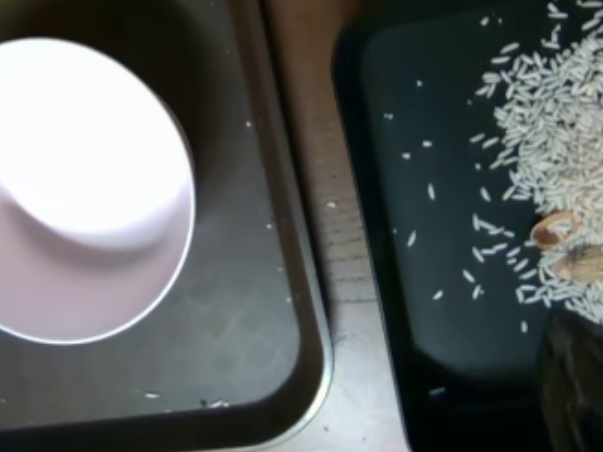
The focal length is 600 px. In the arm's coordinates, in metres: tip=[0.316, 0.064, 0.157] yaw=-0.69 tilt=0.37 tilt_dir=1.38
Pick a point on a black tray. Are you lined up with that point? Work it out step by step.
Black tray: pixel (418, 41)
Where the gripper would land: (307, 187)
Offset right in the image ≈ 0.044 m
Offset up in the image ≈ 0.062 m
Image right, in the arm's axes = (cos(yaw), sin(yaw)) = (cos(-0.69), sin(-0.69)) = (0.771, -0.637)
Image up, in the arm's axes = (-sin(yaw), cos(yaw)) = (0.637, 0.771)
Move = offset right × image right + offset up × image up = 0.044 × (0.771, -0.637) + 0.062 × (0.637, 0.771) = (0.073, 0.020) m
New position = tip + move = (0.316, 0.064) + (0.073, 0.020) = (0.389, 0.084) m
Length of the move = √(0.073² + 0.020²) = 0.076 m
Lined up (within 0.02 m)? 0.076 ≥ 0.02, so no
